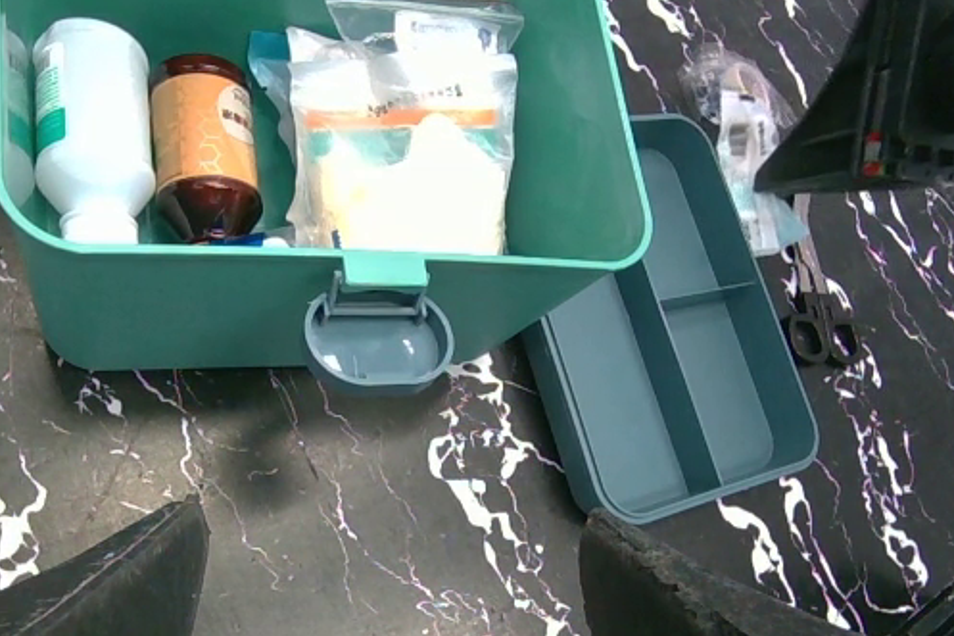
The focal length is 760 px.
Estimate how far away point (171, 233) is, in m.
0.327
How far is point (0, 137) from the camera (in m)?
0.197
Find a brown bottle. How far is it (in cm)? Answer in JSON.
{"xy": [208, 198], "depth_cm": 30.4}
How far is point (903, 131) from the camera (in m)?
0.352
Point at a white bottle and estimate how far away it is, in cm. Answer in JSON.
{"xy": [93, 106], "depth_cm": 29.2}
